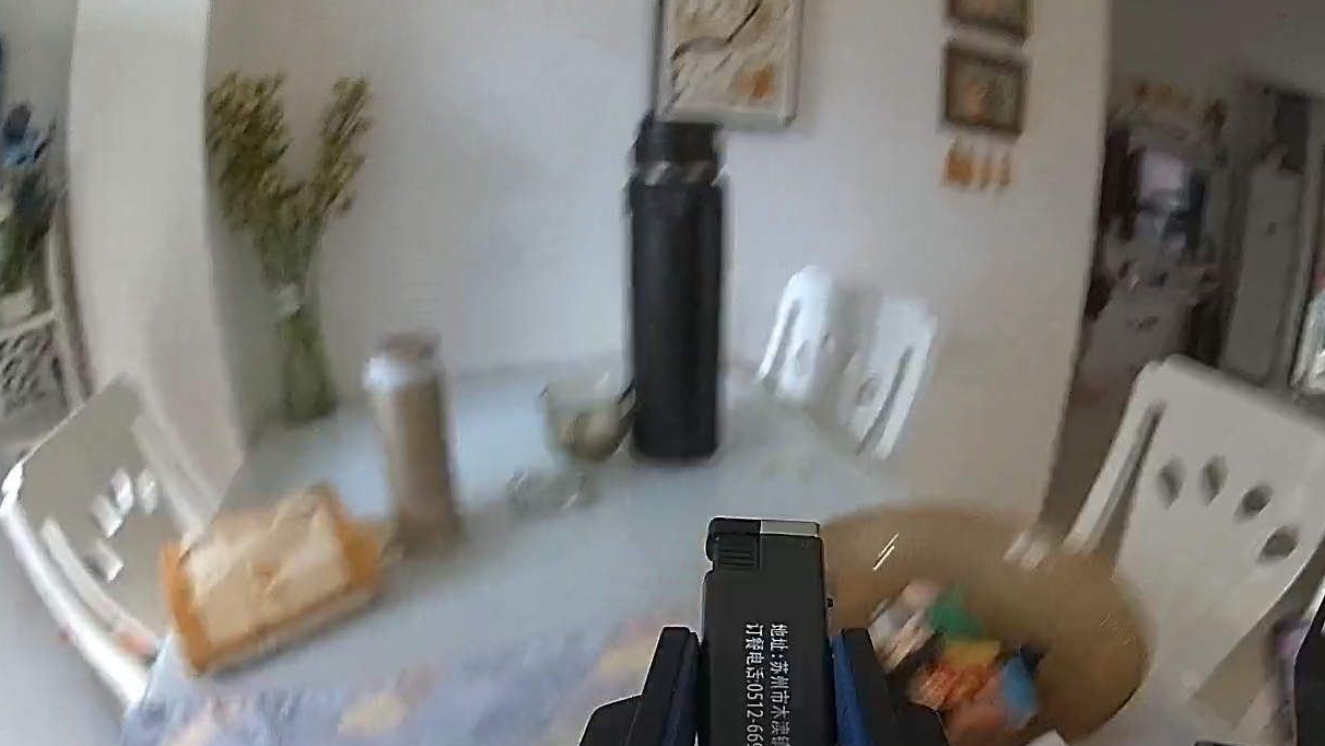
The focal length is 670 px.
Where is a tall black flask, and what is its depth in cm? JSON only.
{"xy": [675, 290], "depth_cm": 67.6}
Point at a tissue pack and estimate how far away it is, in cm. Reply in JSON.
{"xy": [266, 573], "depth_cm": 41.9}
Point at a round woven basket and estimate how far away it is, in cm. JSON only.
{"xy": [1083, 585], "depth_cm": 47.6}
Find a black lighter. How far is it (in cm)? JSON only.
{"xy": [763, 729], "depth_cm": 10.6}
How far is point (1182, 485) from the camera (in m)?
0.726
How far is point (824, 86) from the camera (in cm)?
111.5
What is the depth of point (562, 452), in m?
0.754
